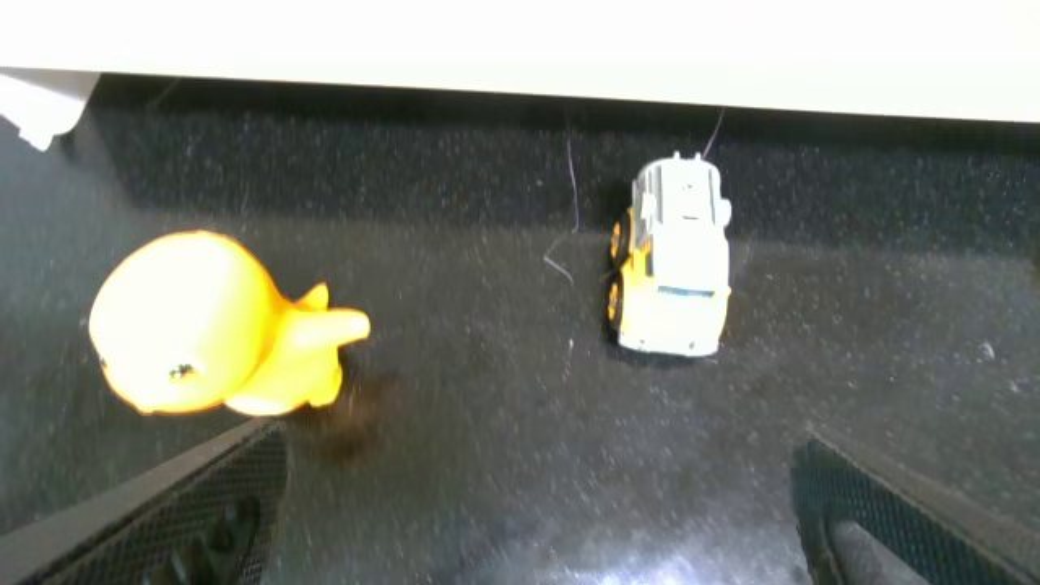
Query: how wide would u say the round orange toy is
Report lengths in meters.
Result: 0.067 metres.
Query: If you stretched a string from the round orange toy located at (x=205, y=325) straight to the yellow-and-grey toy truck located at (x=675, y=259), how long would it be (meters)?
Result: 0.216 metres.
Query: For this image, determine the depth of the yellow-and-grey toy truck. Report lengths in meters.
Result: 0.273 metres.
